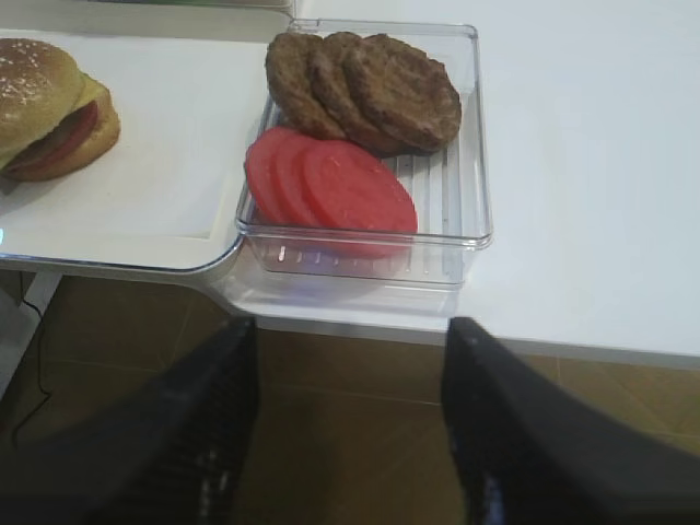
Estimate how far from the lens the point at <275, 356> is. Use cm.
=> 96.5 centimeters
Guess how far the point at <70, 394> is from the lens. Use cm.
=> 93.6 centimeters
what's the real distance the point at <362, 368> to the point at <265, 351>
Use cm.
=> 17.9 centimeters
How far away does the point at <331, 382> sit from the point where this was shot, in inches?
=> 36.8 inches
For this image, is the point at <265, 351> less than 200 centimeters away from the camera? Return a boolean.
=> true
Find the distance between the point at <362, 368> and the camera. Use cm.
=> 95.2 centimeters
